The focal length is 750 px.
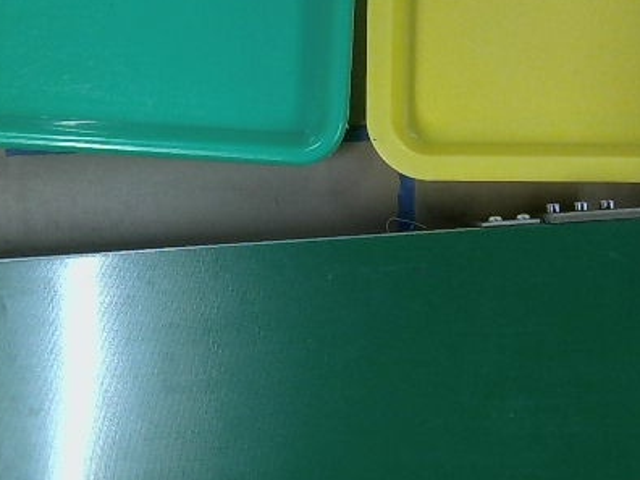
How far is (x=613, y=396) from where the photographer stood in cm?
38.6

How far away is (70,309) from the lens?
0.419 meters

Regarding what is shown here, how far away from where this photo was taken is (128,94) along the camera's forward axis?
18.75 inches

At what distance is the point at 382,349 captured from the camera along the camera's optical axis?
400mm

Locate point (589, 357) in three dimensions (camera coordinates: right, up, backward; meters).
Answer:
(0.143, -0.063, -0.387)

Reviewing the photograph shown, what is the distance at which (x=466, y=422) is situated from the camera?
396mm

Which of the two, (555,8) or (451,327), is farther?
(555,8)

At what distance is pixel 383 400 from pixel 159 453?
12.9 cm

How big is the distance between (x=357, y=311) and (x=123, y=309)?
12.8 cm

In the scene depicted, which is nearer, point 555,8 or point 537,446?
point 537,446

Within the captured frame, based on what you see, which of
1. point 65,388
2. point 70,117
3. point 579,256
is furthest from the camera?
point 70,117

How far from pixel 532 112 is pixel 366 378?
0.191 meters

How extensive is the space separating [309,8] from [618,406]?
291 mm

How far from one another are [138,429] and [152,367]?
3.6 cm

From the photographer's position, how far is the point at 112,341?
417 mm

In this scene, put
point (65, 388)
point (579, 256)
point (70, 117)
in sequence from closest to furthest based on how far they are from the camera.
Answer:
point (579, 256)
point (65, 388)
point (70, 117)

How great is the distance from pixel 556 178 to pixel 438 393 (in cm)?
14.2

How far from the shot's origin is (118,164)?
0.481 meters

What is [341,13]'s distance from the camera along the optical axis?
440mm

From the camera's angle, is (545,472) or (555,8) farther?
(555,8)

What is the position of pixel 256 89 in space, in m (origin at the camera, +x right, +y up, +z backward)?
(-0.039, 0.092, -0.467)

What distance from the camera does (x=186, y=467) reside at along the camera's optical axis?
41.4 centimetres

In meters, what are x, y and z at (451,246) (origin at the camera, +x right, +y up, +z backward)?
(0.070, -0.003, -0.394)
